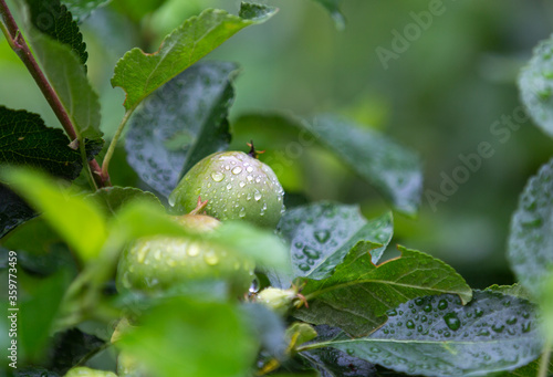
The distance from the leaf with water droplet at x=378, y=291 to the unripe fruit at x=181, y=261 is 6.1 cm.
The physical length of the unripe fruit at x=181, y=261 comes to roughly 3.4 cm.
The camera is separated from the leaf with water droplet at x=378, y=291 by 26.8 cm.
